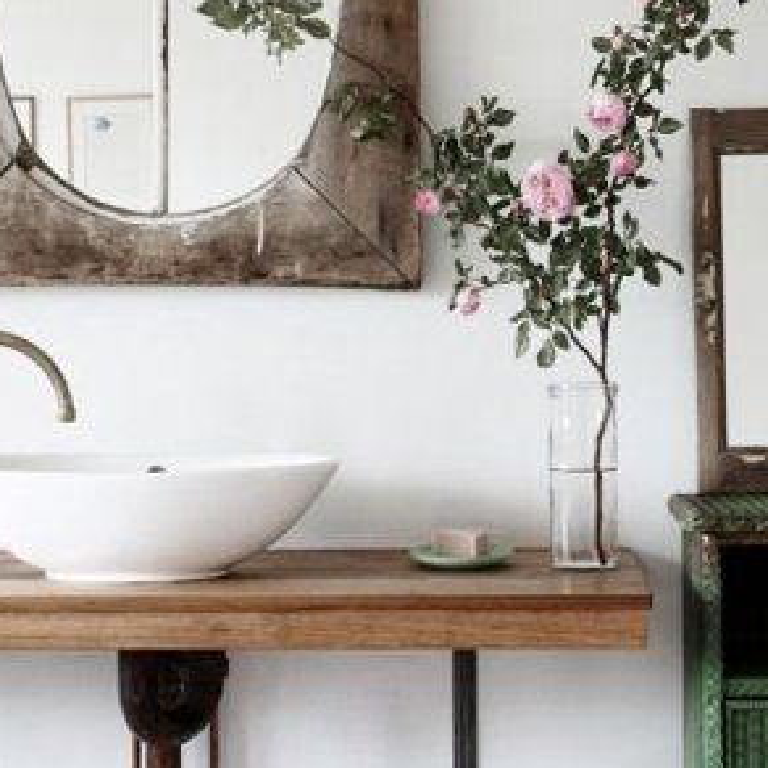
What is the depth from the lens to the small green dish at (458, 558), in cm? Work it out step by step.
Opposite edges: (412, 561), (512, 552)
Real size across the line of sight ≈ 14.6 cm
Apparent size = √((512 - 412)² + (561 - 552)²) = 100 px
Focal length ≈ 1870 px
Depth = focal length × real size / apparent size = 1870 × 14.6 / 100 = 273.0 cm
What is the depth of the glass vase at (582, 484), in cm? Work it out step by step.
Opposite edges: (582, 375), (582, 570)
Real size across the line of sight ≈ 28.8 cm
Apparent size = 570 - 375 = 195 px
Depth = focal length × real size / apparent size = 1870 × 28.8 / 195 = 276.2 cm
